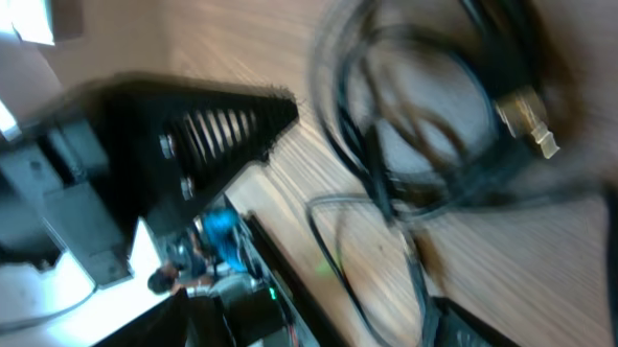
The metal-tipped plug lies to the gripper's right.
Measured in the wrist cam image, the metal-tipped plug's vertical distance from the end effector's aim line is 47mm up.
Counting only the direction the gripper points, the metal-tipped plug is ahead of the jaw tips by 51mm.
